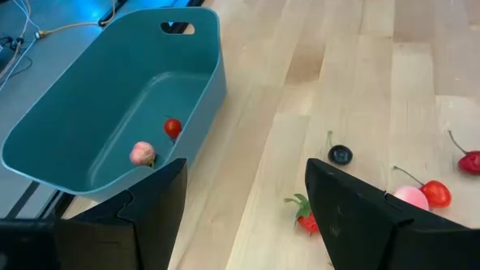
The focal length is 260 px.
If the camera pans right, does the pink ball at x=407, y=193 leave the frame earlier or later than whatever is at the centre right now?
Later.

Turn this picture upside down. Is the strawberry at x=306, y=220 then on the left or right of the stem at x=396, y=168?
Right.

To tow the pink ball at x=407, y=193 closer to the centre of the photo, which side of it should the rope be tied to, left or right?
Left.

Seen from in front of a backlit sign showing this photo, does the stem at x=396, y=168 appear to the left or right of the strawberry at x=306, y=220?
Right.

With pixel x growing to the right, is the dark berry at x=340, y=152's x-coordinate larger or smaller than the gripper's in the camera image?
Larger.

